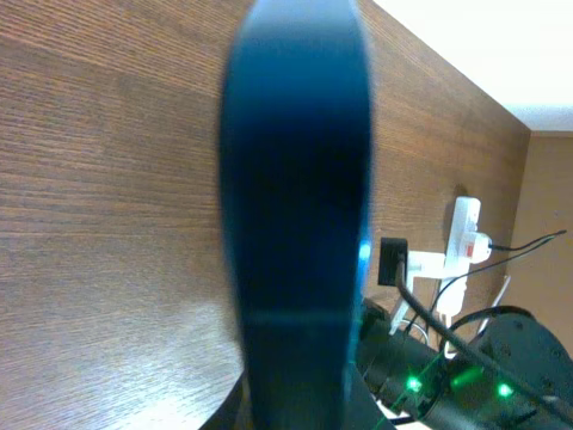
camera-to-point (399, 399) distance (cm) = 29.8
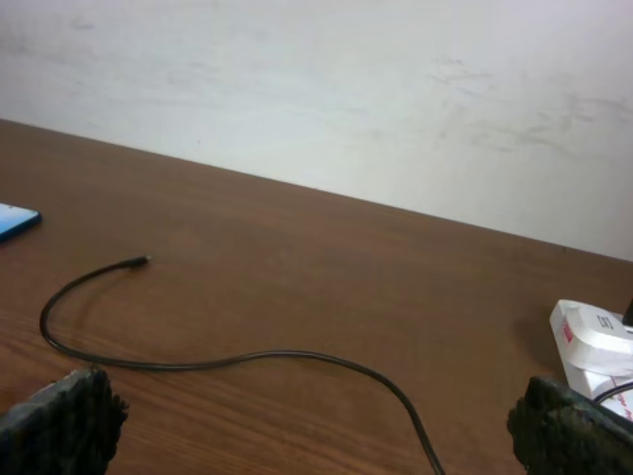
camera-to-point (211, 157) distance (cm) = 66.9
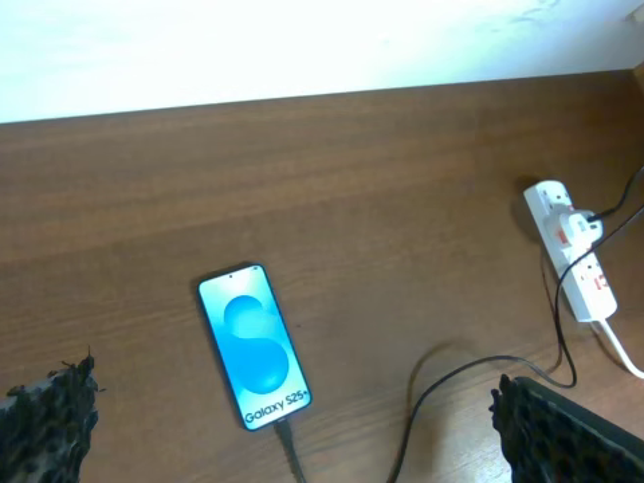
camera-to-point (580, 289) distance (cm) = 61.2
